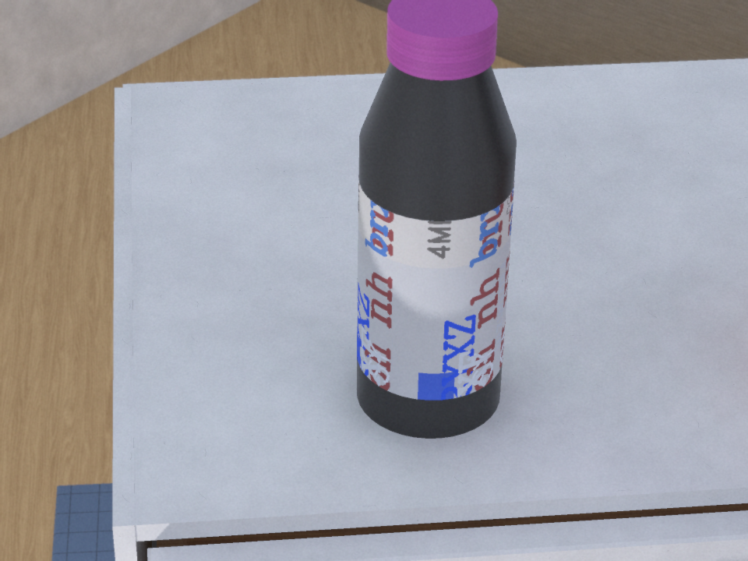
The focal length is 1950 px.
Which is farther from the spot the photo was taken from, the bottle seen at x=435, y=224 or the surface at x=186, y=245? surface at x=186, y=245
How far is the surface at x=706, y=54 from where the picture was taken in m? 3.656
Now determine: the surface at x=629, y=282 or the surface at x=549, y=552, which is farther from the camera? surface at x=629, y=282
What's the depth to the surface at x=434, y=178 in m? 0.535
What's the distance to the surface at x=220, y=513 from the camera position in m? 0.561
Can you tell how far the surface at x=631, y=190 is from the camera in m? 0.702
